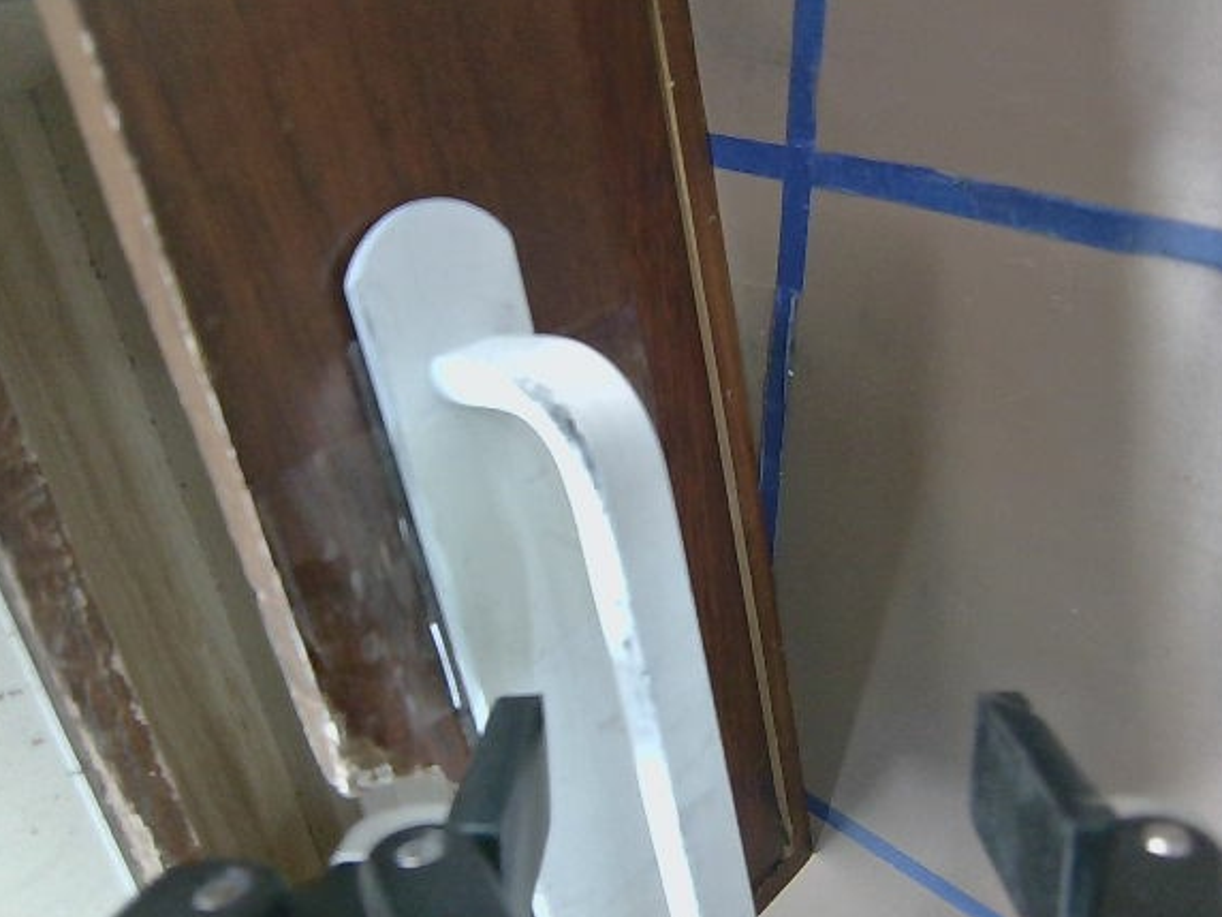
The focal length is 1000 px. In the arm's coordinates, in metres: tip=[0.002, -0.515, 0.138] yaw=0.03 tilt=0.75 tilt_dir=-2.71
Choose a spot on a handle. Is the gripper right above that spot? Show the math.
Handle: pixel (597, 597)
Where the gripper would land: (759, 728)
Gap right in the picture ~ -0.014 m
Gap up in the picture ~ 0.029 m
Picture right, in the arm's axes = (cos(yaw), sin(yaw)) = (cos(0.03), sin(0.03)) = (1.000, 0.030)
Picture up, in the arm's axes = (-sin(yaw), cos(yaw)) = (-0.030, 1.000)
Move = gap right * picture right + gap up * picture up = -0.014 * (1.000, 0.030) + 0.029 * (-0.030, 1.000) = (-0.015, 0.029) m
Goal = tip + move = (0.002, -0.515) + (-0.015, 0.029) = (-0.013, -0.486) m
Length of the move = sqrt((-0.015)**2 + 0.029**2) = 0.033 m
Lined up (within 0.02 m)? 0.033 >= 0.02, so no
